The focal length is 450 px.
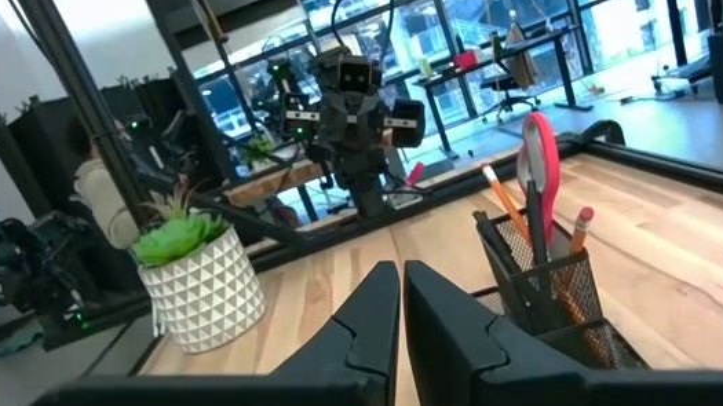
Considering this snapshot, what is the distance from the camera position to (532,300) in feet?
1.023

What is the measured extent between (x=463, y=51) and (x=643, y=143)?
5.672 feet

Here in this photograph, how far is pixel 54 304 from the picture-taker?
2.659ft

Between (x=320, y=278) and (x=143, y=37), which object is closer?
(x=320, y=278)

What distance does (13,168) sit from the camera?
3480 mm

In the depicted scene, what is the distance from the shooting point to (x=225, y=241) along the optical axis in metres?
0.581

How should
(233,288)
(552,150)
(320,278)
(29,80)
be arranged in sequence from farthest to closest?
(29,80) > (320,278) > (233,288) > (552,150)

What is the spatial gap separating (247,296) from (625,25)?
14.765ft

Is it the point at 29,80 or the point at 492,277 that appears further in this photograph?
the point at 29,80

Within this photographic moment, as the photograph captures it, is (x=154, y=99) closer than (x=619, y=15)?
Yes

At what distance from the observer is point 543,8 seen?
3998 mm

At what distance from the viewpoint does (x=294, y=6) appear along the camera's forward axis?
4435 mm

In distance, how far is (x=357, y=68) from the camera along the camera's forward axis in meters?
0.606

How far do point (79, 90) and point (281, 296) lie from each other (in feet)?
1.469

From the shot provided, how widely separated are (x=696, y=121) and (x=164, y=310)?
360.9cm

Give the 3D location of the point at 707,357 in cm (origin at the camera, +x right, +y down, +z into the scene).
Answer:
(23.1, 10.3, 29.2)

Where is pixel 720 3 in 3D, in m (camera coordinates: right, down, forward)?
(2.652, -1.471, 3.256)

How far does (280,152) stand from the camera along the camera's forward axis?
1923mm

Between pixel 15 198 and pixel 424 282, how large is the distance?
14.664 feet

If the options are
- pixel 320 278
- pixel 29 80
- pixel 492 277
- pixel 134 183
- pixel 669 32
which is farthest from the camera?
pixel 669 32

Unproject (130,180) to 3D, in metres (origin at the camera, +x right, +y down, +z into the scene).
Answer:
(-0.371, -0.035, 0.719)

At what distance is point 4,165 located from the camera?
3.471m

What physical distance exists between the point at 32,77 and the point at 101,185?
3500 mm
